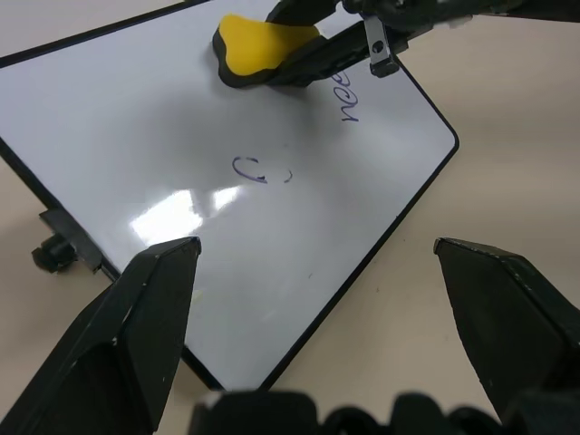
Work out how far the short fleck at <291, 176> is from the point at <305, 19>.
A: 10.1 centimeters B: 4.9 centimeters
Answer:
A
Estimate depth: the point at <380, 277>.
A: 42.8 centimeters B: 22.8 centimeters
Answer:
B
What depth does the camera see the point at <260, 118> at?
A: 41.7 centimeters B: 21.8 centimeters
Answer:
B
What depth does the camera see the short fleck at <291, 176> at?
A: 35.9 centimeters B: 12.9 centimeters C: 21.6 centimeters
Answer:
C
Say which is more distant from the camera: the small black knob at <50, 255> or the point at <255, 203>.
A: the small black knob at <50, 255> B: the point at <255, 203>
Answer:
B
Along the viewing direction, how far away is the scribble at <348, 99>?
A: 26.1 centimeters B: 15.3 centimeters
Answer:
A
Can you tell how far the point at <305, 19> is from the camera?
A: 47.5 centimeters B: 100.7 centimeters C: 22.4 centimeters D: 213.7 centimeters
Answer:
C
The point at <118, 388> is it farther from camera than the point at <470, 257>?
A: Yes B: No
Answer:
B
